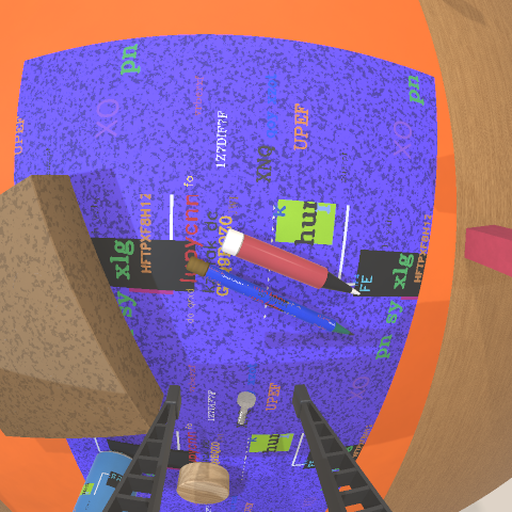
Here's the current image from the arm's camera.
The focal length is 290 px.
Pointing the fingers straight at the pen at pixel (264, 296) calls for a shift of 1.9 centimeters right and 3.6 centimeters up.
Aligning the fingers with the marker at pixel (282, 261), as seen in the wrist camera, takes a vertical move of 6.0 centimeters up.
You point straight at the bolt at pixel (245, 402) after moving 1.0 centimeters right and 5.2 centimeters down.
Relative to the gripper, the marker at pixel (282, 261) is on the right.
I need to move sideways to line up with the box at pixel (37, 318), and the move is 12.3 centimeters left.
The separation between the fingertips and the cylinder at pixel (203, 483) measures 16.5 centimeters.
